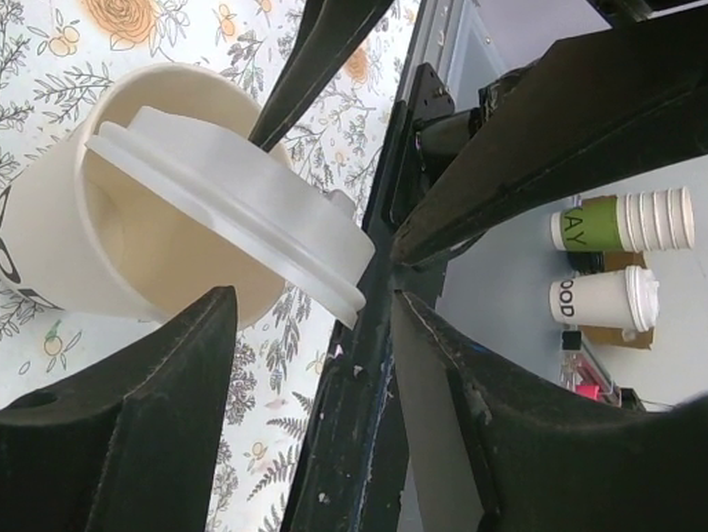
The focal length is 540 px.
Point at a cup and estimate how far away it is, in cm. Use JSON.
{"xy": [619, 299], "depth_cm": 72.4}
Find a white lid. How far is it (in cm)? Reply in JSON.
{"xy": [199, 166], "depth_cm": 11.7}
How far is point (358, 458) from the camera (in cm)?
39.7
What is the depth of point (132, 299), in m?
0.15
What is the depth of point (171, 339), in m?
0.10
